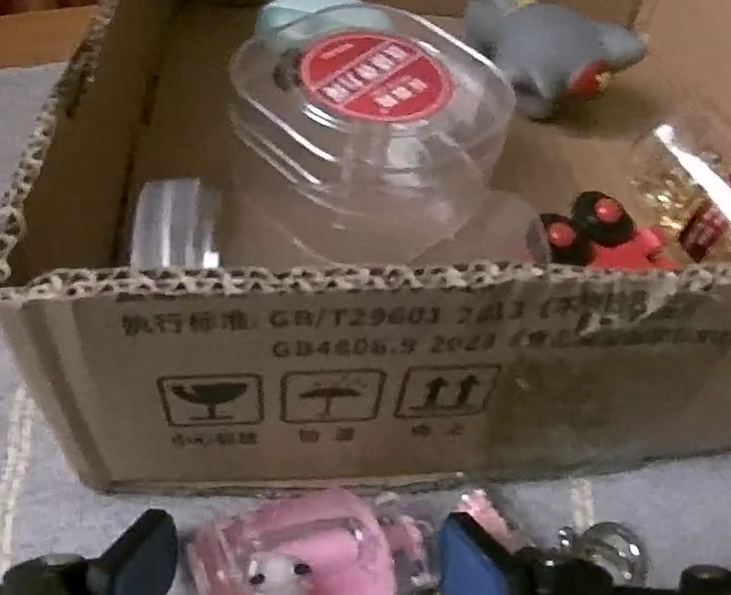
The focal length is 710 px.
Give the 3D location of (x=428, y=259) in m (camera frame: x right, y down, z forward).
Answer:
(0.018, -0.011, 0.207)

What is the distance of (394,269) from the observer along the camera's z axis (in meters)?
0.119

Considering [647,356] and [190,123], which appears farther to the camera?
[190,123]

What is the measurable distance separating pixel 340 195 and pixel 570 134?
125 millimetres

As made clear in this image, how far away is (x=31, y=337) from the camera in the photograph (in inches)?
4.50

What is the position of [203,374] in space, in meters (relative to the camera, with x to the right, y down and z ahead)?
(-0.030, 0.014, 0.129)

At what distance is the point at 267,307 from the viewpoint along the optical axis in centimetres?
11.7

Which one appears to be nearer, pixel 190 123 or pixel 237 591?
pixel 237 591

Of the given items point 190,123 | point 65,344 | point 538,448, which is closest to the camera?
point 65,344

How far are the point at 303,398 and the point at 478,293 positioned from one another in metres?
0.042

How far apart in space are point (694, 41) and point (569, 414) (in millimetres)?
232

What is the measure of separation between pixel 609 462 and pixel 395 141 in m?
0.102

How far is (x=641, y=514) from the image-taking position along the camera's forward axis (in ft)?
0.584

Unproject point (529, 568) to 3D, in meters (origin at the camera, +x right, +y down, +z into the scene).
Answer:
(0.026, 0.042, 0.103)

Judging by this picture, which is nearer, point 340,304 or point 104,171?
point 340,304

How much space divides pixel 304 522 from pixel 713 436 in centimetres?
11.6

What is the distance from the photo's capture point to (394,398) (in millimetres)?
143

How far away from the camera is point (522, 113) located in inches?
10.56

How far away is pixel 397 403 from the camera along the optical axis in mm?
145

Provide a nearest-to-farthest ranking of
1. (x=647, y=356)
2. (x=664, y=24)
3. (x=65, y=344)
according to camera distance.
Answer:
1. (x=65, y=344)
2. (x=647, y=356)
3. (x=664, y=24)

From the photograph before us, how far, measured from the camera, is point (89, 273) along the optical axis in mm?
111

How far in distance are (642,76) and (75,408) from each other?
0.973 ft

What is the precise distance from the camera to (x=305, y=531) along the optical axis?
5.31 inches
